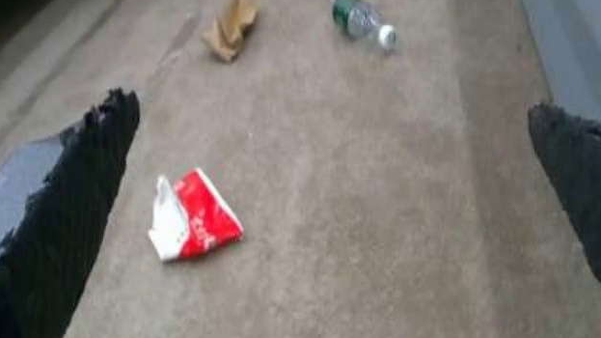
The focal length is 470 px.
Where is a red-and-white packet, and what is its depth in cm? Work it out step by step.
Position in the image: (193, 219)
Edge pixels: (152, 226), (222, 198)
Span in pixels = √((222 - 152)² + (226 - 198)²) = 75 px
Real span ≈ 10.7 cm
Depth = focal length × real span / span in pixels = 470 × 10.7 / 75 = 67.1 cm
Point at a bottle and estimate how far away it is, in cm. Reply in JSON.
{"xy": [357, 16], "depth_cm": 91.4}
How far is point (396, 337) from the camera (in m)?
0.502
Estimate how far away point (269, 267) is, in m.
0.606
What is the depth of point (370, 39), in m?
0.934
